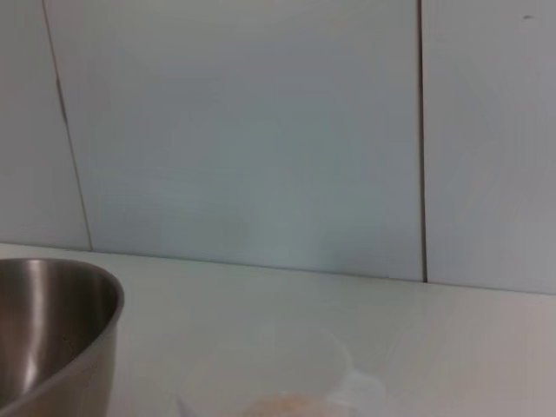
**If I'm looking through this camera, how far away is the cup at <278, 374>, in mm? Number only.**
352

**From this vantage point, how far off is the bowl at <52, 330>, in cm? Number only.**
32.2

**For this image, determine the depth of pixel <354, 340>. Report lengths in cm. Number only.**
38.9

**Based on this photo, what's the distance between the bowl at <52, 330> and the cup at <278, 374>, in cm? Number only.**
14.5

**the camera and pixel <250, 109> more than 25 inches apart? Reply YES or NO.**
NO

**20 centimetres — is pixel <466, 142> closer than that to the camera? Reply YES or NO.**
NO

